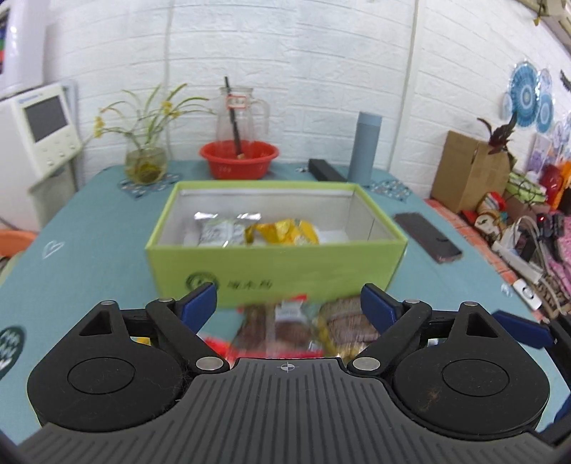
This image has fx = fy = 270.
Which is the closer of the two, the spot at pixel (x=448, y=21) or the spot at pixel (x=70, y=225)?
the spot at pixel (x=70, y=225)
quick q: the spot at pixel (x=165, y=268) farther from cam than the spot at pixel (x=158, y=171)? Yes or no?
no
depth from camera for the spot at pixel (x=246, y=112)
573 mm
How far does the spot at pixel (x=176, y=174) lie from the point of view of this shot?
612 mm
How far do you reckon the spot at pixel (x=158, y=171) is from the spot at pixel (x=246, y=112)?
244 mm
